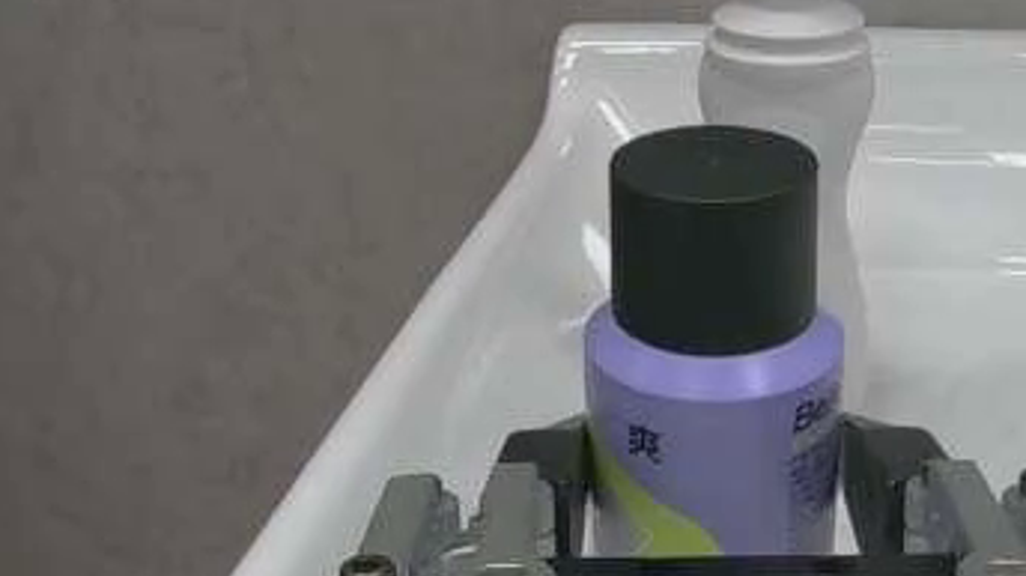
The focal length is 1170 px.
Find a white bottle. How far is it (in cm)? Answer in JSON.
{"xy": [788, 52], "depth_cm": 26.9}
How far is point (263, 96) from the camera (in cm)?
52.4
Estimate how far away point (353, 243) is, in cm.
54.6
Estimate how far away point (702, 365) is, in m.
0.18
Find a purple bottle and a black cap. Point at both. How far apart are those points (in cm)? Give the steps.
Purple bottle: pixel (717, 356), depth: about 18.0 cm
Black cap: pixel (717, 201), depth: about 17.3 cm
Difference in the image plane: about 2.4 cm
Depth difference = 18.0 - 17.3 = 0.7 cm
Total distance = sqrt(difference in the image plane^2 + depth difference^2) = sqrt(2.4^2 + 0.7^2) = 2.5 cm
